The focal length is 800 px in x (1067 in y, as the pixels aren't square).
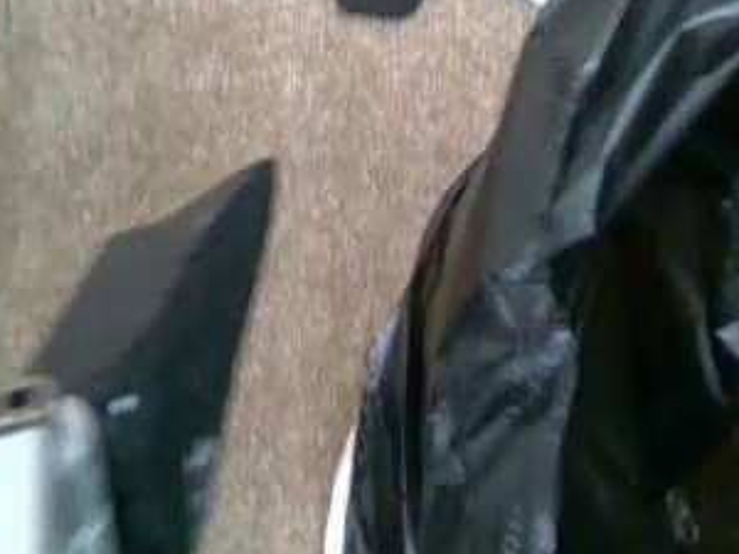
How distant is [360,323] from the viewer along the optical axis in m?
0.428

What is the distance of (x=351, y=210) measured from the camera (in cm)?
43.8

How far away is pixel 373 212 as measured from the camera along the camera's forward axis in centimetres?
44.2

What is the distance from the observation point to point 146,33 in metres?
0.429

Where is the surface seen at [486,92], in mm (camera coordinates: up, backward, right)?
(84, -475, 72)

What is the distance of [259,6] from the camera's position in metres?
0.448

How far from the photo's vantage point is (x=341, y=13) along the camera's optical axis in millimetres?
460

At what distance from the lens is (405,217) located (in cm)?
44.6

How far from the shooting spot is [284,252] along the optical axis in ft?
1.396

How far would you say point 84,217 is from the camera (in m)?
0.403

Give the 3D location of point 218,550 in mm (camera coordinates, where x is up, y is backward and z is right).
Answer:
(-96, -388, -69)

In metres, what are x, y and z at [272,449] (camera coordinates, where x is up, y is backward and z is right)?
(-0.063, -0.404, -0.046)
